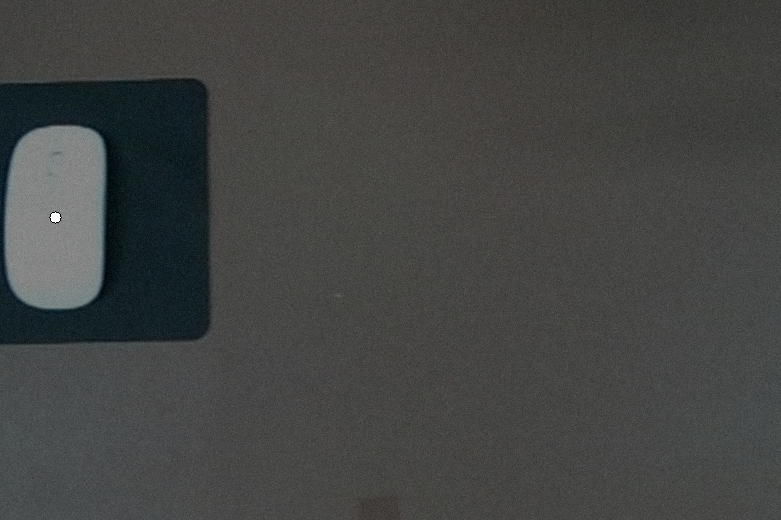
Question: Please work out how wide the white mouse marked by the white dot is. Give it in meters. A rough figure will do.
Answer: 0.06m

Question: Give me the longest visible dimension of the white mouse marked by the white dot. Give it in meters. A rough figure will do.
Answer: 0.11m

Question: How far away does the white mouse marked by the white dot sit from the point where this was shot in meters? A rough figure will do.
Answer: 0.56m

